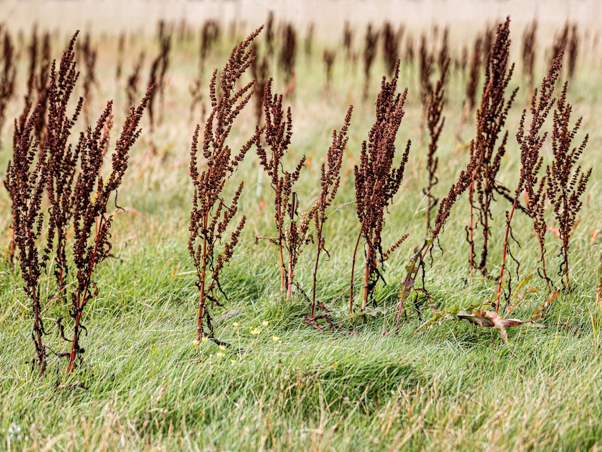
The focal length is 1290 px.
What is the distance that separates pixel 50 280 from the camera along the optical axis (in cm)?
636

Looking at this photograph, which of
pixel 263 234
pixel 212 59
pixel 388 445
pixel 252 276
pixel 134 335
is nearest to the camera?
pixel 388 445

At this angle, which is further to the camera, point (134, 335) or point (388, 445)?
point (134, 335)

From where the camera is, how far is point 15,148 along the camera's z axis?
242 inches

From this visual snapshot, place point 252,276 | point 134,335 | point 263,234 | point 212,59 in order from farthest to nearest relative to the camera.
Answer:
point 212,59 > point 263,234 > point 252,276 > point 134,335

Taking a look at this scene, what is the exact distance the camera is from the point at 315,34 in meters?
30.5

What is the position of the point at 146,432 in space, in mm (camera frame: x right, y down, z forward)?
(-500, 667, 4179)

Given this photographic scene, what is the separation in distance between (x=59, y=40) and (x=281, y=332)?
21991 mm

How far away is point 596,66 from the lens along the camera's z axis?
2196 cm

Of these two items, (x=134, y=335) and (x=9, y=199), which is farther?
(x=9, y=199)

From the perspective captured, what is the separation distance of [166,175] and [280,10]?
90.8ft

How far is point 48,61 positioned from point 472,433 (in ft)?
27.6

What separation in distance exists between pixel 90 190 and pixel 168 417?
0.85 meters

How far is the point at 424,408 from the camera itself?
4.40m

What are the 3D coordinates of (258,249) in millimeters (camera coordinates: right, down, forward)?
(-236, 131, 7140)

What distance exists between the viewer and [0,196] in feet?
27.8

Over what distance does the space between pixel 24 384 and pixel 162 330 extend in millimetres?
824

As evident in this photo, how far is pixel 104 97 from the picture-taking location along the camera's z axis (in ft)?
52.6

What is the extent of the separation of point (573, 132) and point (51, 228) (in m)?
2.35

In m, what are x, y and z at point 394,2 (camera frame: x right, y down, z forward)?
(2.94, -7.03, 40.60)

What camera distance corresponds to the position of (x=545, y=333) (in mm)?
5435

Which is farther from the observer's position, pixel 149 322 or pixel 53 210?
pixel 149 322

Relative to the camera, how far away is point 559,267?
678 cm
